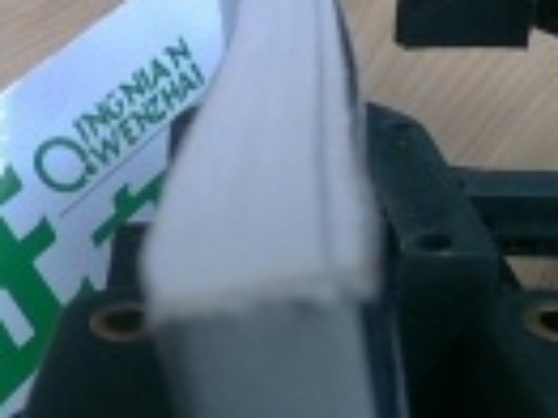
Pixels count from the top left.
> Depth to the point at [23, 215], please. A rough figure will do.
221mm
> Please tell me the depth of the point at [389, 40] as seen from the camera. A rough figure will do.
363mm
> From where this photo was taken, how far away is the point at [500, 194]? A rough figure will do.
217mm
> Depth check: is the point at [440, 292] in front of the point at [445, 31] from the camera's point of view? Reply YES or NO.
YES
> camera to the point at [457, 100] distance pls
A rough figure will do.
370mm
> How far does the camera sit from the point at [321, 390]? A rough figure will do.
52mm
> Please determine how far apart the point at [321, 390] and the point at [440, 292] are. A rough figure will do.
30mm
